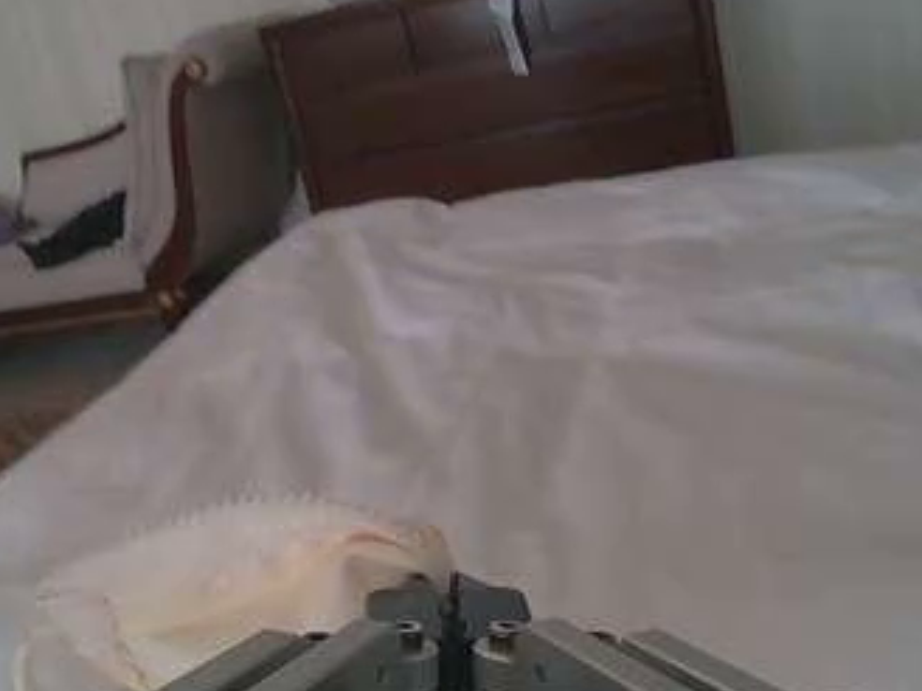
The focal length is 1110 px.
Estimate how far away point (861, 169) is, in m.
1.194
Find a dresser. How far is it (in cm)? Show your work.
Pixel: (406, 94)
Opposite edges: (286, 107), (714, 42)
Span in the image = sqrt((714 - 286)^2 + (107 - 42)^2) = 433 px
Real span: about 113.3 cm
Distance = focal length * real span / span in the image = 1110 * 113.3 / 433 = 290.4 cm
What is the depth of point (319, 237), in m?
1.444
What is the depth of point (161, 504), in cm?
79.0
